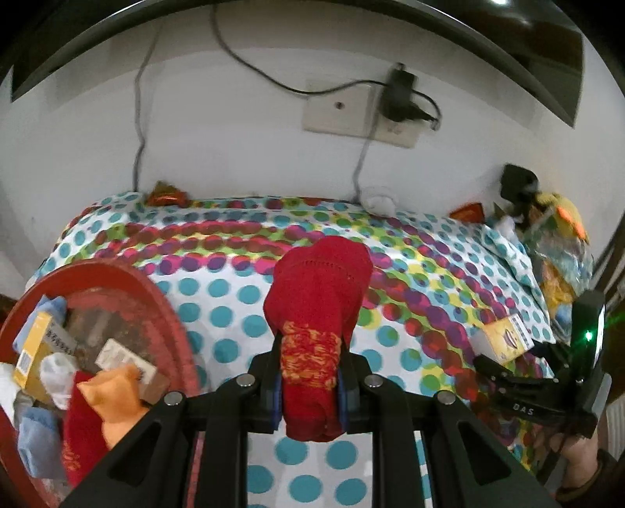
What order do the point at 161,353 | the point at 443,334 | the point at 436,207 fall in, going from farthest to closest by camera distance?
the point at 436,207, the point at 443,334, the point at 161,353

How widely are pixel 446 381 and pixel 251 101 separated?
1.323 ft

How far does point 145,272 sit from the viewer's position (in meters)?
0.239

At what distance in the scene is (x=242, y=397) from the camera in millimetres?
68

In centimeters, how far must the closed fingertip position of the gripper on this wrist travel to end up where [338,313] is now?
3.9

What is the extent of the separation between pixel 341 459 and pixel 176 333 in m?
0.158

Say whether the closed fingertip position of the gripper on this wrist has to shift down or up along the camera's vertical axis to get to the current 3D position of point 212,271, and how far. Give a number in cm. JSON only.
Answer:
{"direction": "up", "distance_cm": 3.3}

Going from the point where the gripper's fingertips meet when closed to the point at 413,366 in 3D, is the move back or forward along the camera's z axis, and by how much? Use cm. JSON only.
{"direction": "forward", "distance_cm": 7.0}

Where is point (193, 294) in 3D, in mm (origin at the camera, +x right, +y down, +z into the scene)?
(-119, 26, 230)

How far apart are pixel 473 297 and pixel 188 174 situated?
1.509 feet

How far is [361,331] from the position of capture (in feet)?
0.735

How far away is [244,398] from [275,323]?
4.2 centimetres

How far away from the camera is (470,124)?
275mm

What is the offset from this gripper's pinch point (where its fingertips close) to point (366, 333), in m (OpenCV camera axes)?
(0.057, 0.027, 0.092)

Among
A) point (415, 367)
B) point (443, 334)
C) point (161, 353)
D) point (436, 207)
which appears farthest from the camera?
point (436, 207)

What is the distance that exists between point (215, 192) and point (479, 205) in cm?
48.8

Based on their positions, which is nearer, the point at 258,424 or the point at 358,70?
the point at 258,424

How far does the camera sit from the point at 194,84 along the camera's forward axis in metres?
0.226

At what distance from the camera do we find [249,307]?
229 mm

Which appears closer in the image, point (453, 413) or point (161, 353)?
point (453, 413)

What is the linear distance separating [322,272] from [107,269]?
24.4cm

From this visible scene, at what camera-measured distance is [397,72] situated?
20.5 cm

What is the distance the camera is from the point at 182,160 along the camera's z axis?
0.308 metres

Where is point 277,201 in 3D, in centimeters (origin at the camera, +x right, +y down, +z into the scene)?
(-4.9, -10.7, 36.2)

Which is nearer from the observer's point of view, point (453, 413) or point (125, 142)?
point (453, 413)

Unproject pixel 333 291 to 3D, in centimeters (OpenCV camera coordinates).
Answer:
(1.1, 0.9, 10.3)

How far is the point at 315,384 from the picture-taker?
7.8 cm
